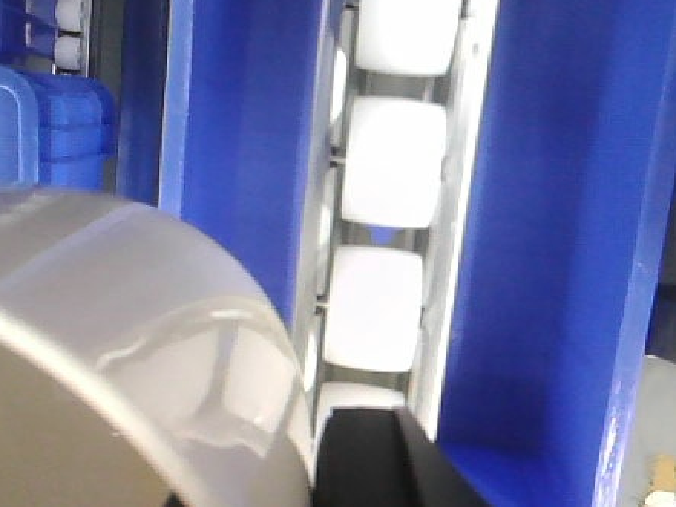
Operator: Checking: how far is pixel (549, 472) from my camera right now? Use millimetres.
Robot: 623 millimetres
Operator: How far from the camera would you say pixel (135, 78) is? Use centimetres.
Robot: 69.9 centimetres
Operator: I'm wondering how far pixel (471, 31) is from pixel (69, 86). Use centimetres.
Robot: 49.8 centimetres
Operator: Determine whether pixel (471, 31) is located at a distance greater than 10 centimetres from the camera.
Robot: yep
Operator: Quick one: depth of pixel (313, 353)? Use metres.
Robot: 0.188 metres
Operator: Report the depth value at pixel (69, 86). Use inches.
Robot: 23.7 inches
